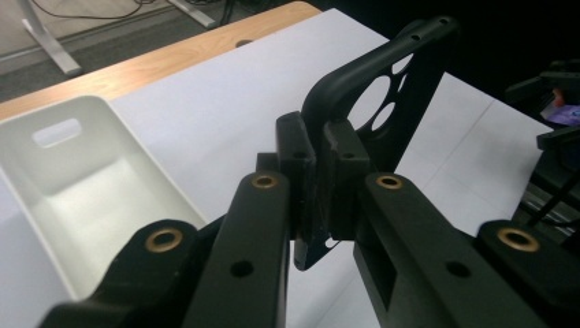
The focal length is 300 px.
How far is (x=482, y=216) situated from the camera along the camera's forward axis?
1.272 ft

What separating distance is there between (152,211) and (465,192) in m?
0.405

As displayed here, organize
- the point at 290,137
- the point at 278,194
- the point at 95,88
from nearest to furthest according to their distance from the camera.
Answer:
the point at 278,194 < the point at 290,137 < the point at 95,88

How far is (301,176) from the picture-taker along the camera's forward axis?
86mm

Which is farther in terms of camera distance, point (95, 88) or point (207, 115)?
point (95, 88)

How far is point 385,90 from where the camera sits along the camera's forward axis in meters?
0.524

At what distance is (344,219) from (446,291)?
0.045m

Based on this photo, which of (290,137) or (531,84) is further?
(531,84)

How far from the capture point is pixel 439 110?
1.694 feet

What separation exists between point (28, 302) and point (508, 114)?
723 mm

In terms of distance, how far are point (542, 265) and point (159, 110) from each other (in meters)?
0.440

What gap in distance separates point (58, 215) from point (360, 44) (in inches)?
22.62

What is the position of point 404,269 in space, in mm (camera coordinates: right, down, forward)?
(23, 21, 58)

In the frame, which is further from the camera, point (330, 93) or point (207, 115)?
point (207, 115)

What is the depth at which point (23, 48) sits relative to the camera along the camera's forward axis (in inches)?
55.53

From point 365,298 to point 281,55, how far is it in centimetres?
42.3

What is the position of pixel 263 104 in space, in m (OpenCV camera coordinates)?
(-0.039, -0.091, 0.456)

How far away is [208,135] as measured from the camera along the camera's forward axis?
402 mm

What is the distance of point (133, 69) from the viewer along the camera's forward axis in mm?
494

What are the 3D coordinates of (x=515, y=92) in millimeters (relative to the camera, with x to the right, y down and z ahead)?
(321, -101, 415)

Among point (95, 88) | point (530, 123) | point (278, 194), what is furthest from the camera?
point (530, 123)

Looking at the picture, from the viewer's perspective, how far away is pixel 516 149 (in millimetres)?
482

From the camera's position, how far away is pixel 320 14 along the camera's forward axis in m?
0.660
